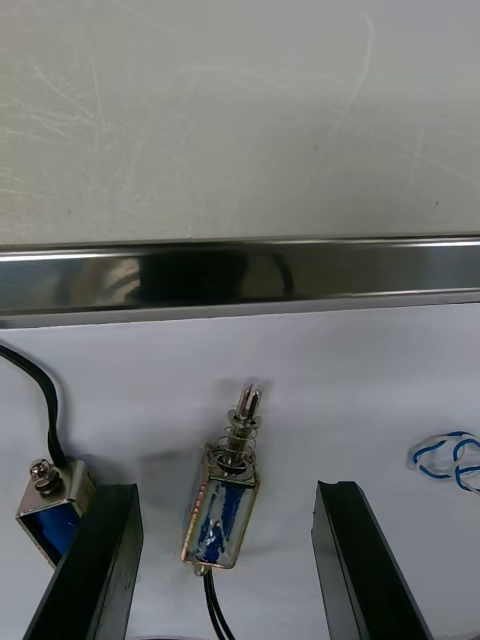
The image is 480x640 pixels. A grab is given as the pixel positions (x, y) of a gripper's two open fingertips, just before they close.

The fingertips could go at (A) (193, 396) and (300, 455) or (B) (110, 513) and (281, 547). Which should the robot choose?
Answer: B

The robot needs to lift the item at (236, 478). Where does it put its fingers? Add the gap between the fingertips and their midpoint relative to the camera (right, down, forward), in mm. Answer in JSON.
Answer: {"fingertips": [[157, 471], [279, 497]], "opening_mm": 39, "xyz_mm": [-3, 52, 116]}

